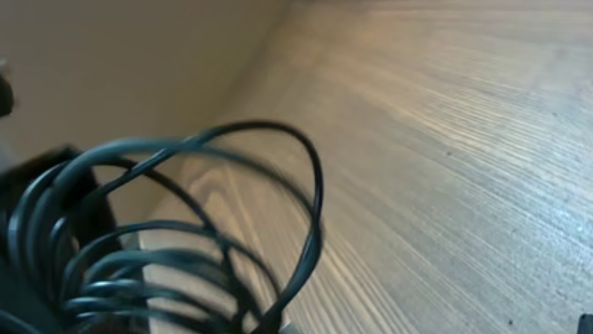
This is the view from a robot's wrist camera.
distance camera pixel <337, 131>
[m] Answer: Approx. 0.519m.
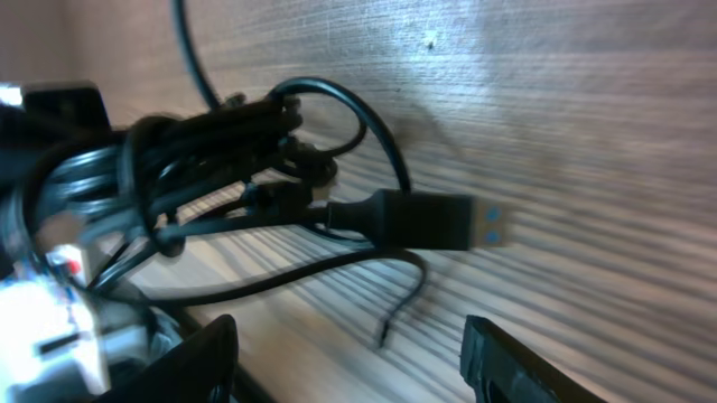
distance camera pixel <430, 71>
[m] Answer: Approx. 0.157m.
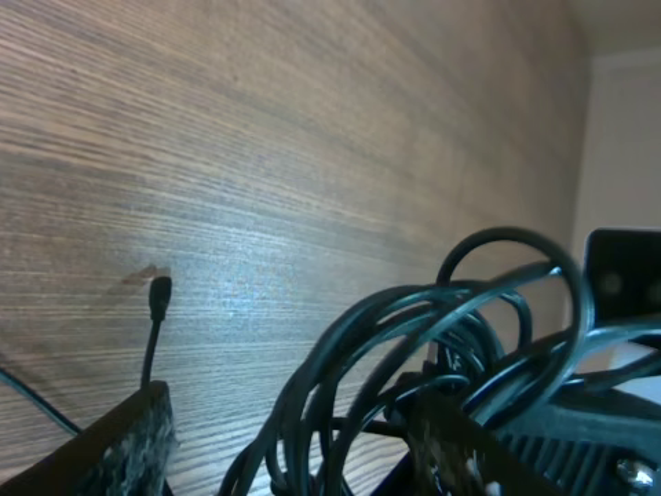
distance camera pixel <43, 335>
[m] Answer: Approx. 0.173m.
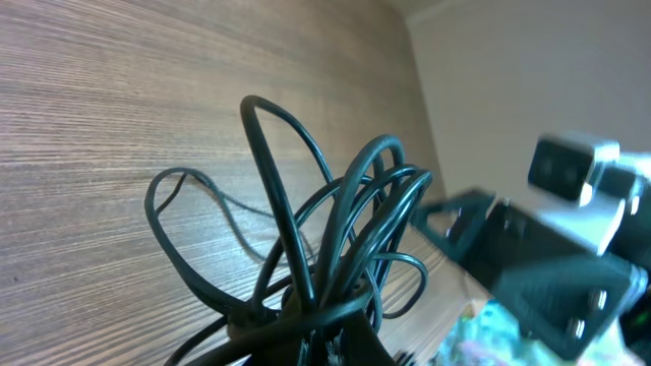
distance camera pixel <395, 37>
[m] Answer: Approx. 0.801m.
